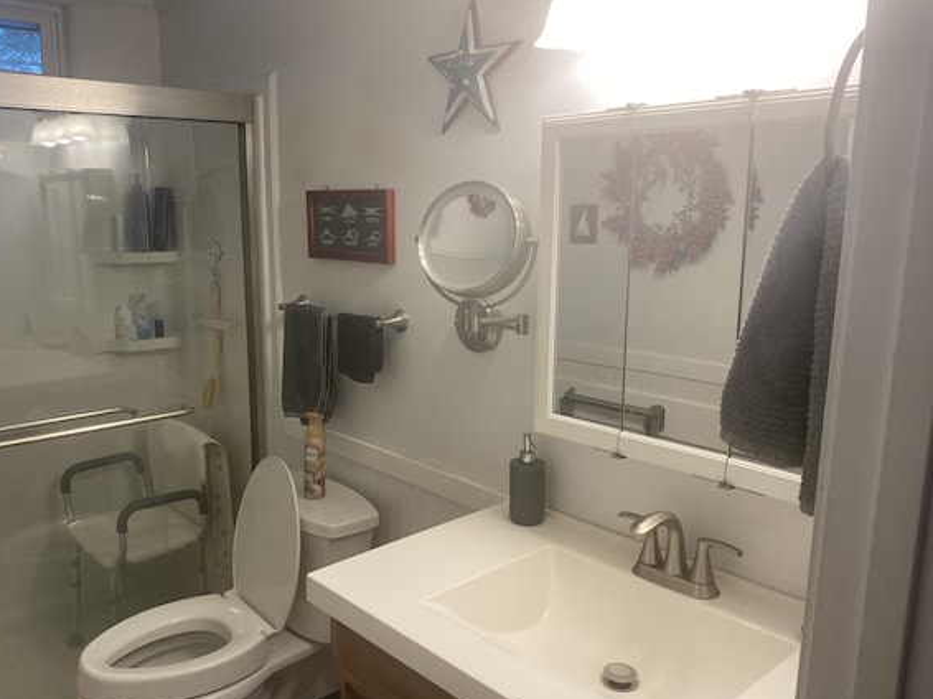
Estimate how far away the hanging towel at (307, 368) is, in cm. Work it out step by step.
Opposite edges: (305, 301), (304, 420)
True size ~ 32.4 cm
Size in pixels = sqrt((305 - 304)**2 + (420 - 301)**2) = 119 px
Focal length ~ 810 px
Depth = focal length * true size / size in pixels = 810 * 32.4 / 119 = 220.5 cm
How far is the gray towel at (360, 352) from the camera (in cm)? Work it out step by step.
Opposite edges: (360, 314), (360, 383)
True size ~ 17.6 cm
Size in pixels = 383 - 314 = 69 px
Depth = focal length * true size / size in pixels = 810 * 17.6 / 69 = 206.6 cm
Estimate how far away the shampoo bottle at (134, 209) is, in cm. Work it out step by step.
Opposite edges: (134, 175), (137, 252)
True size ~ 23.4 cm
Size in pixels = sqrt((137 - 134)**2 + (252 - 175)**2) = 77 px
Depth = focal length * true size / size in pixels = 810 * 23.4 / 77 = 246.2 cm
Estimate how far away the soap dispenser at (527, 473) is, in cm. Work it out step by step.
Opposite edges: (527, 432), (527, 526)
True size ~ 19.0 cm
Size in pixels = 526 - 432 = 94 px
Depth = focal length * true size / size in pixels = 810 * 19.0 / 94 = 163.7 cm
